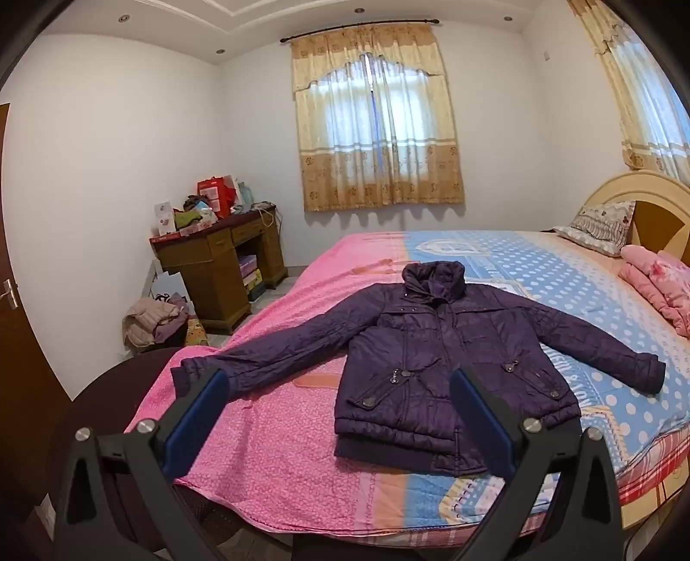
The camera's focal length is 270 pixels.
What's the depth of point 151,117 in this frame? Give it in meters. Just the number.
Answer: 1.34
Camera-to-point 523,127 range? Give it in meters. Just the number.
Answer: 1.64
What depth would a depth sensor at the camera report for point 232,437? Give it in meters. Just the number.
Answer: 0.35
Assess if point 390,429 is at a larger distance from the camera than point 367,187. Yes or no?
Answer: No
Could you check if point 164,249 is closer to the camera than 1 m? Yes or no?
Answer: No
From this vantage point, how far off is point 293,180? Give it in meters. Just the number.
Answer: 2.35
